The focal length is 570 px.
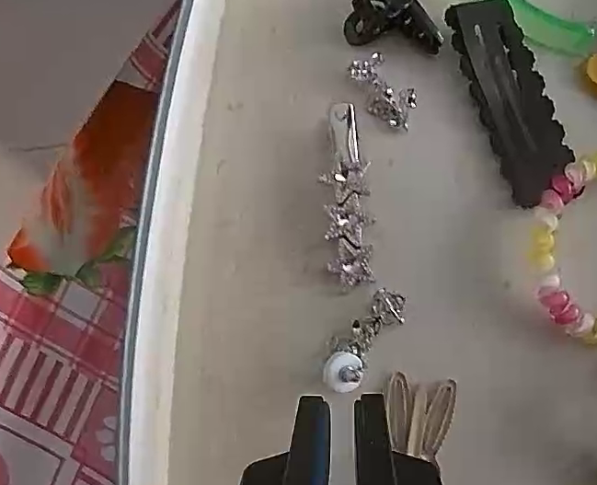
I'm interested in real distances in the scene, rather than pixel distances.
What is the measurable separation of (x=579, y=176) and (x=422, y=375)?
0.270 ft

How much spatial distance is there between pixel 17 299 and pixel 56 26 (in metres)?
0.931

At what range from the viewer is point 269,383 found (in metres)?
0.174

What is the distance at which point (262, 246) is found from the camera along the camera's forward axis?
0.188 metres

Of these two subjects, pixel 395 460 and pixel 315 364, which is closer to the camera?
pixel 395 460

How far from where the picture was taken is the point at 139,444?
0.500ft

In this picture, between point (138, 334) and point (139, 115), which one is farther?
point (139, 115)

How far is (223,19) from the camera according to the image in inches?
8.60

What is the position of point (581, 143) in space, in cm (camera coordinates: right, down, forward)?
(10.1, -3.7, 18.4)

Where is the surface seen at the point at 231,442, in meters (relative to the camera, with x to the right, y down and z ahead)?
(-0.022, 0.063, 0.170)

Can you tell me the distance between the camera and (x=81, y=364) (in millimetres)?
183

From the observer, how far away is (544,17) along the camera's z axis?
186 mm

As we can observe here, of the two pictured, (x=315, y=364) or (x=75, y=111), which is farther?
(x=75, y=111)

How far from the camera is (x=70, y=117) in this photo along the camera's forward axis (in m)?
0.870

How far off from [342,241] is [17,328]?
113 millimetres

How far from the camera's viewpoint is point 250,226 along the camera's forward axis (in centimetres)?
19.0
